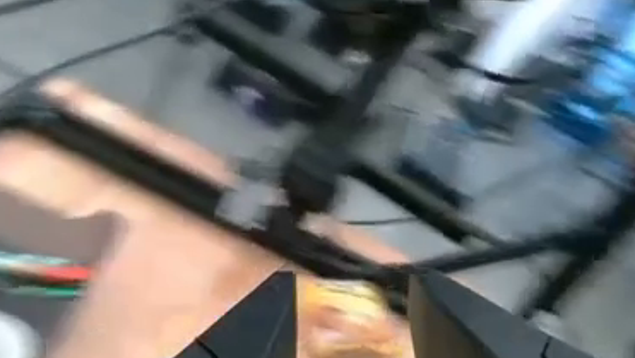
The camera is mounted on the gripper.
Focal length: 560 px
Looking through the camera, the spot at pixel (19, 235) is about 50.6 centimetres away.
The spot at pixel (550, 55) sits 458.0 centimetres from the camera.
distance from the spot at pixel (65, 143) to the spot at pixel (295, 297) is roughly 66.5 centimetres
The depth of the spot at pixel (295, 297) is 9.7 centimetres.
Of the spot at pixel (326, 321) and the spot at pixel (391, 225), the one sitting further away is the spot at pixel (391, 225).
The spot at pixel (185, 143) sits 85.7 centimetres from the camera.
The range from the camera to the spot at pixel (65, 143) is 68.1 centimetres.
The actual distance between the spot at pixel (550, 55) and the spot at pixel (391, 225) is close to 414.7 centimetres.
